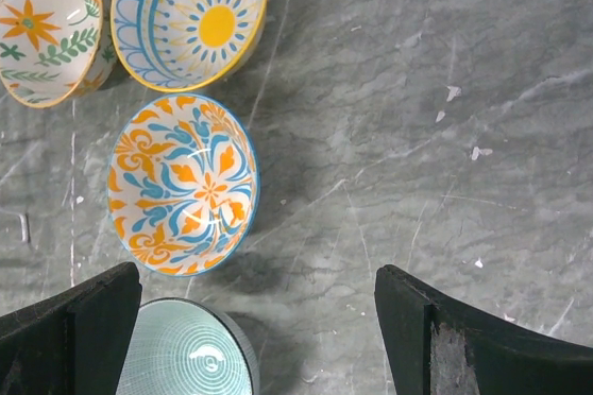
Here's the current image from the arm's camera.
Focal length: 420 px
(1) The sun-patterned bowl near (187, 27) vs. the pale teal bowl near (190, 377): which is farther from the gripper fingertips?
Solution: the sun-patterned bowl
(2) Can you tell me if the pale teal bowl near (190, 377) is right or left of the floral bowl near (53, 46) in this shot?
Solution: right
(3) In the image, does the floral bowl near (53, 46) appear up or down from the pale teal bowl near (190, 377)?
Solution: up
